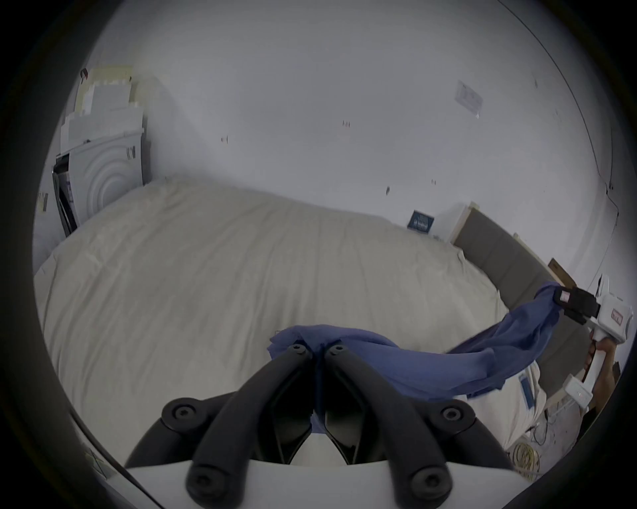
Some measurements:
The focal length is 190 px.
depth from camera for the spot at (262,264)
Around 49.8 centimetres.
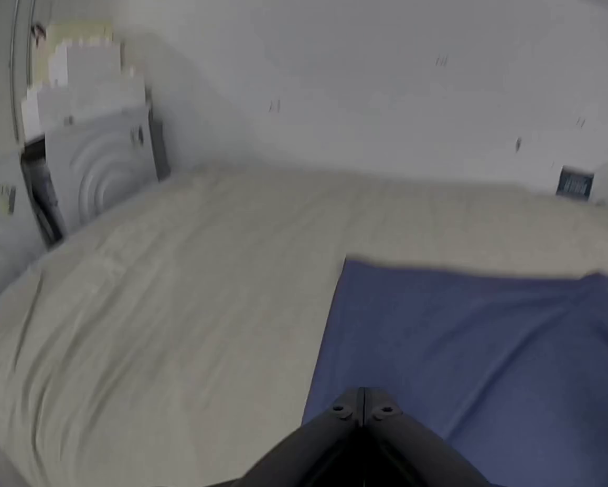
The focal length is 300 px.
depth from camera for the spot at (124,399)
Around 30.8 centimetres.
